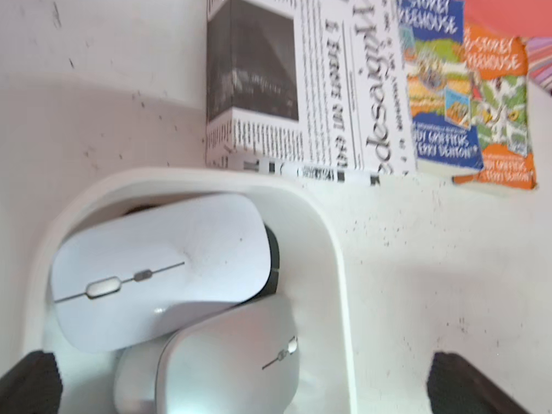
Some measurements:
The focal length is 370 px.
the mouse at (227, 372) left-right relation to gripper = left
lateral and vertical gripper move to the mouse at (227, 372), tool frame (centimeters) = left by 1.4 and down by 7.8
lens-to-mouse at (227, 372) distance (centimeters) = 18.1
